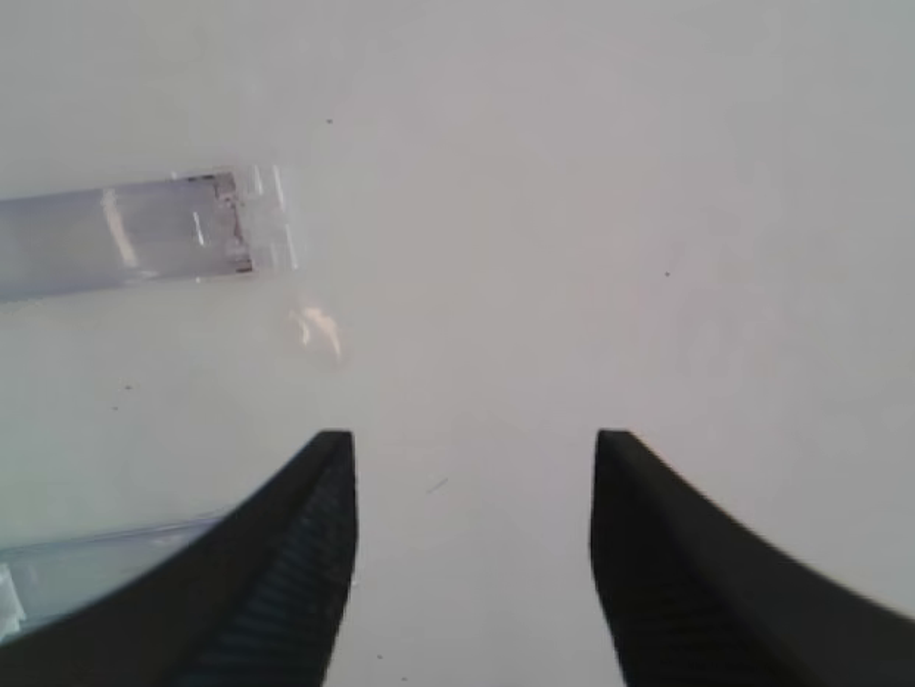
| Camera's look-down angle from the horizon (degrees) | 74 |
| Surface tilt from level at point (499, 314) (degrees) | 0 |
